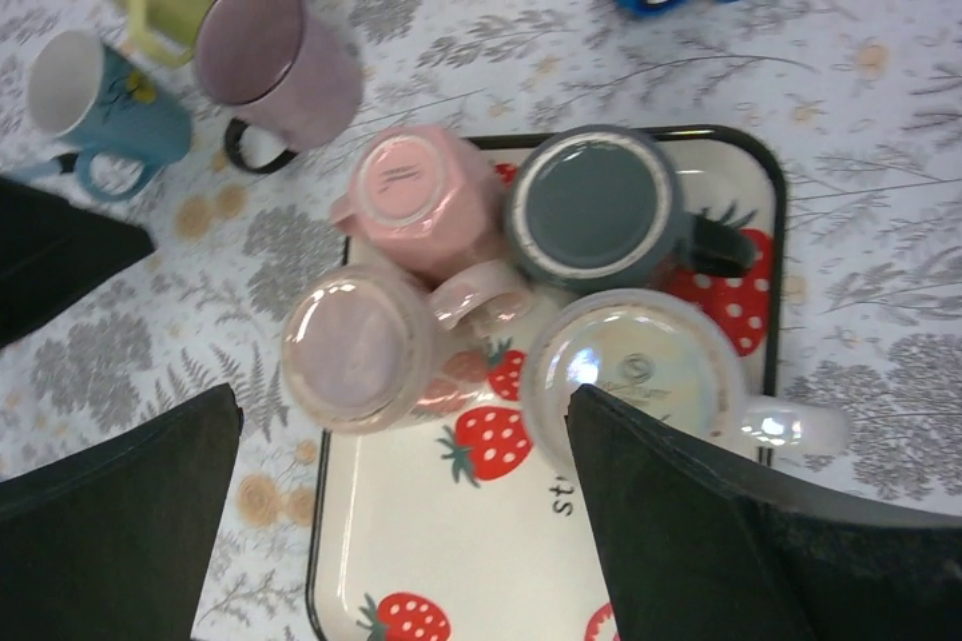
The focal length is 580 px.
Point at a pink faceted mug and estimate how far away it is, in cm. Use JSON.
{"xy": [421, 203], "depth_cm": 28.0}
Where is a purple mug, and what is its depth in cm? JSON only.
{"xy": [275, 66], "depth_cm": 36.7}
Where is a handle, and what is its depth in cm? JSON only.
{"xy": [231, 139], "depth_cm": 37.8}
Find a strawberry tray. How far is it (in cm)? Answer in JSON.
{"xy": [452, 550], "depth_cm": 37.1}
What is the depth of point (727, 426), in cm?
21.3
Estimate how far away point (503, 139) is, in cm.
36.9
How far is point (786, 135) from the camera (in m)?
0.323
